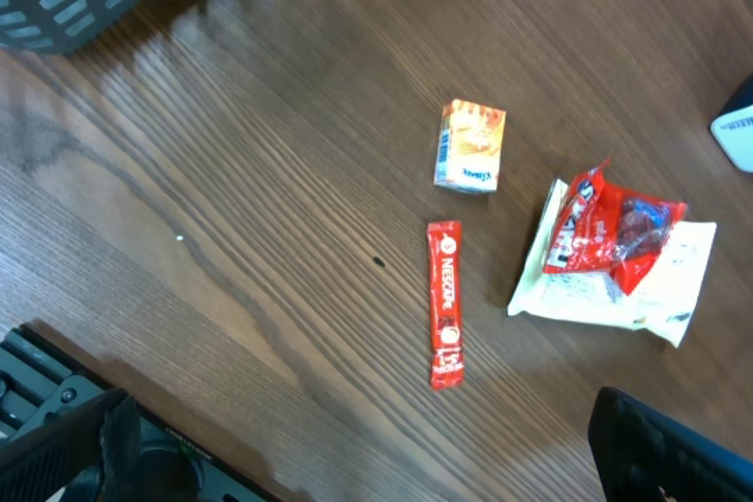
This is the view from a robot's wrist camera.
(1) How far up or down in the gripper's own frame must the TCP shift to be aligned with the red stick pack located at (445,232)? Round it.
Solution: The up/down offset of the red stick pack located at (445,232) from the tool axis, in the end effector's frame, is 4in down.
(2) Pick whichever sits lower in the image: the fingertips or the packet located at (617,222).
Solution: The fingertips are lower in the image.
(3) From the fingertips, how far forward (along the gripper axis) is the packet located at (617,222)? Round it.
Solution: To be level with the packet located at (617,222), the gripper must still advance 12in.
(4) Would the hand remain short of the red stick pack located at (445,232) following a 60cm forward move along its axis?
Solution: Nope.
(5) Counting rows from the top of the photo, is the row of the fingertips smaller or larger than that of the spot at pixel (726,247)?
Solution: The row number is larger for the fingertips.
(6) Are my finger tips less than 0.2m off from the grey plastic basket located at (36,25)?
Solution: Nope.
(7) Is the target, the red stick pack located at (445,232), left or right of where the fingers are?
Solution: Horizontally, the red stick pack located at (445,232) is offset from the gripper to the right.
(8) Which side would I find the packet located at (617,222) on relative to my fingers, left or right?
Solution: To center on the packet located at (617,222), the arm must translate right.
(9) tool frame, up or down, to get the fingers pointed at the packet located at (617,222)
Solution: To aim directly at the packet located at (617,222), the end effector must shift, in its own frame, down.
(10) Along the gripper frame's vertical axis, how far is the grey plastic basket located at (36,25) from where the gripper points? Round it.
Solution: The up/down move of the end effector in its own frame that lines it up with the grey plastic basket located at (36,25) is 3in up.
